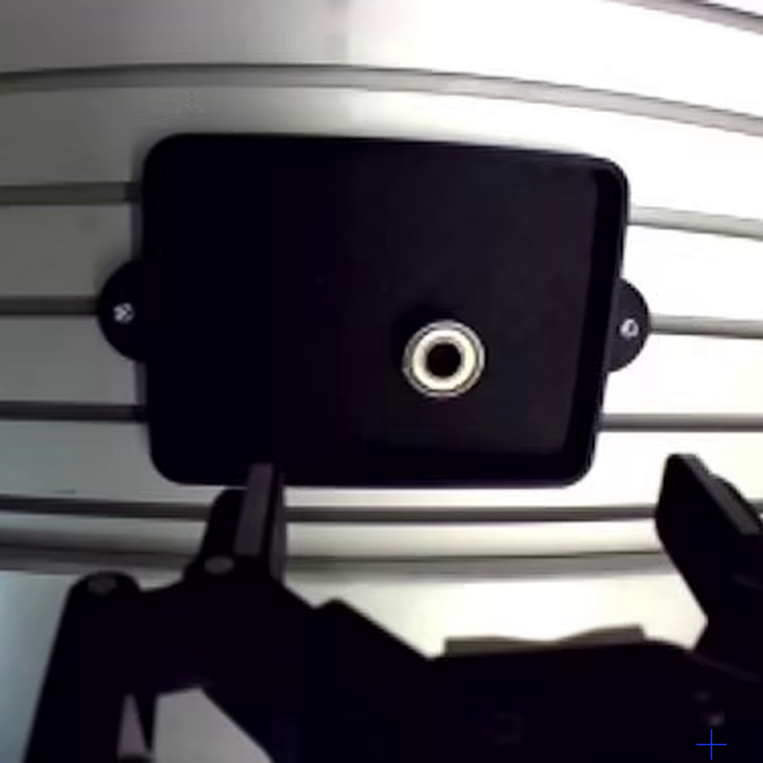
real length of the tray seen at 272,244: 221 mm
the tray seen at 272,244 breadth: 151 mm
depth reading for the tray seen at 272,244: 318 mm
